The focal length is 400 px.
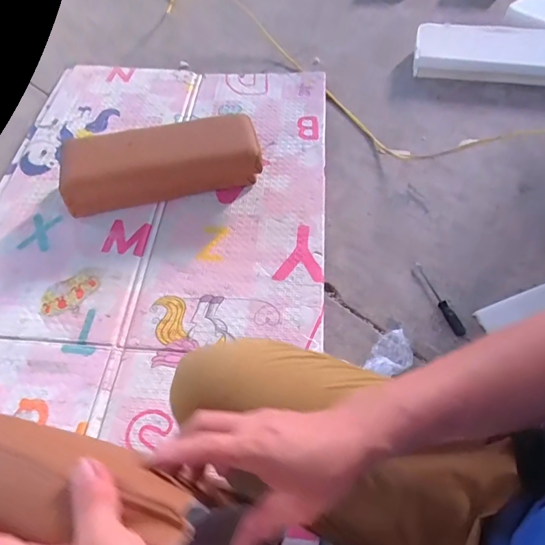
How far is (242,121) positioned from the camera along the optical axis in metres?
0.877

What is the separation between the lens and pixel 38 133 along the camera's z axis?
1.052m

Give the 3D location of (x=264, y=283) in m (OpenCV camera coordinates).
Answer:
(-0.016, 0.022, 0.823)

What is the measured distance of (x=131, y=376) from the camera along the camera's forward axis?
723 mm

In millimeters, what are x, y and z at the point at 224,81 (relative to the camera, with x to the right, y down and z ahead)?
(-136, -547, 1147)

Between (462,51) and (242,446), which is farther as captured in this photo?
(462,51)

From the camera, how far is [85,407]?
0.689 meters

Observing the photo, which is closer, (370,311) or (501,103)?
(370,311)

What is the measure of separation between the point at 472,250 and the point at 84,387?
819 mm

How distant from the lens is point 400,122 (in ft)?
3.535

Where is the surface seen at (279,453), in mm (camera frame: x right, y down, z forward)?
(4, 123, 271)

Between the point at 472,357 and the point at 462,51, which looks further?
the point at 462,51

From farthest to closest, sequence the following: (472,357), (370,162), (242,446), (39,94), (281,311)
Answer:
(39,94)
(370,162)
(281,311)
(472,357)
(242,446)

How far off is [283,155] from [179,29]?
2.468 feet

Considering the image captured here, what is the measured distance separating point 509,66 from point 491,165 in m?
0.319

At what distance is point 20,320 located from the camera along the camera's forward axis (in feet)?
2.536

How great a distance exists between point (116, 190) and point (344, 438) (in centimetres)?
78.6

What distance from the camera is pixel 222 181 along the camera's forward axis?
3.066ft

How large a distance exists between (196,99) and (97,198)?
1.456 ft

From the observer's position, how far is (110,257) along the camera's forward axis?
858mm

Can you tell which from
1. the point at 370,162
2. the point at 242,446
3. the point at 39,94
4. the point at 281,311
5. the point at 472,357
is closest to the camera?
the point at 242,446

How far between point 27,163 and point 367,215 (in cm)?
84.6

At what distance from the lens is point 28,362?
733 millimetres
